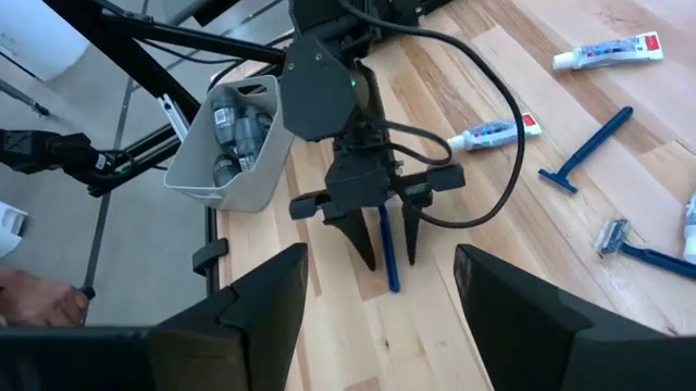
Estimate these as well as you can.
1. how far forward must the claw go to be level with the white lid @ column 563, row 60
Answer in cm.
~34.6 cm
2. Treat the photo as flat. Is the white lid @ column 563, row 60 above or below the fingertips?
above
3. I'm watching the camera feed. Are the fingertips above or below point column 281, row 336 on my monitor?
above
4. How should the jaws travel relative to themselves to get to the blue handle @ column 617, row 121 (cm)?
26.7 cm to the right; 0.3 cm up; 27.1 cm forward
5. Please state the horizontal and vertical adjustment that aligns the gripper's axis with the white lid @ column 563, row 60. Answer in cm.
24.1 cm to the right; 6.2 cm up
